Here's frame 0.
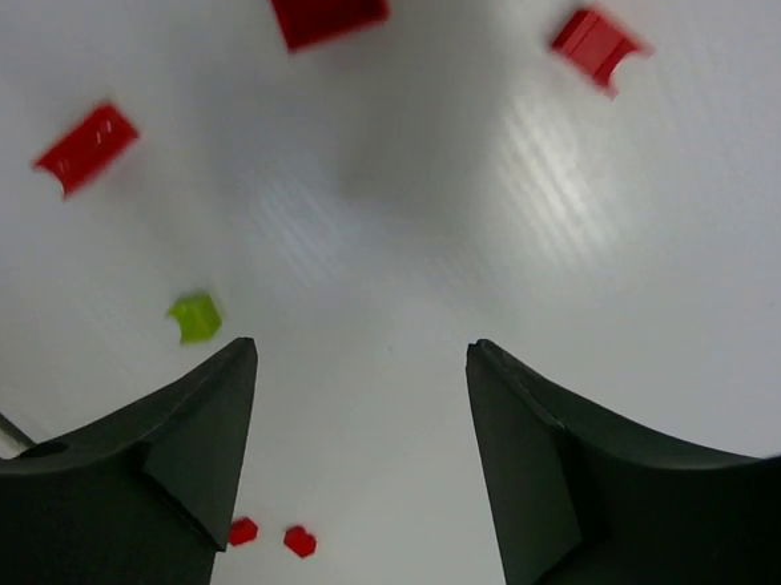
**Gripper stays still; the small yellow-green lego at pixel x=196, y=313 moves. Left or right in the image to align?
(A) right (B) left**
A

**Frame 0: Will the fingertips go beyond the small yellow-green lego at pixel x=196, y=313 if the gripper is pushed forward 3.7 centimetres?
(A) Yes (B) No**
B

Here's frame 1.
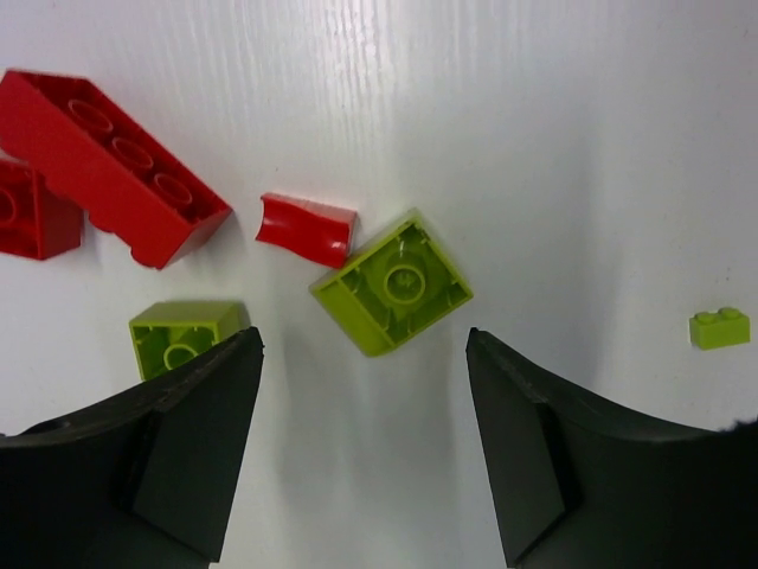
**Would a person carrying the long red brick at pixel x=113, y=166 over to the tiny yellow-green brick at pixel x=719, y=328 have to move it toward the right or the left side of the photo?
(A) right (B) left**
A

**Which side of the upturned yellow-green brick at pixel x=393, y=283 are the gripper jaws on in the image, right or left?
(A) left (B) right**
A

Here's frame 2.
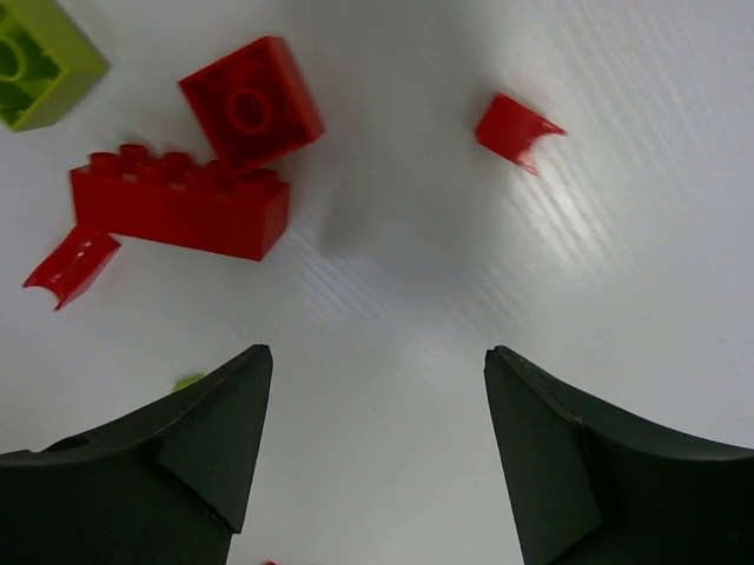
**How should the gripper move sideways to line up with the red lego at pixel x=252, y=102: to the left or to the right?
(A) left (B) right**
A

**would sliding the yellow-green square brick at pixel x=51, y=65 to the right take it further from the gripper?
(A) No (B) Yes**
A

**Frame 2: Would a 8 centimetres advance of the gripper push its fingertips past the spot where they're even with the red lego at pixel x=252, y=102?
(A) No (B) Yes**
B

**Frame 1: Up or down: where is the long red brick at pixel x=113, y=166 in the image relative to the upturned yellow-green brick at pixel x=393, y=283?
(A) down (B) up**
B

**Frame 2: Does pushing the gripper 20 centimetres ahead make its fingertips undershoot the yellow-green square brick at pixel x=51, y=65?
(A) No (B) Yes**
A

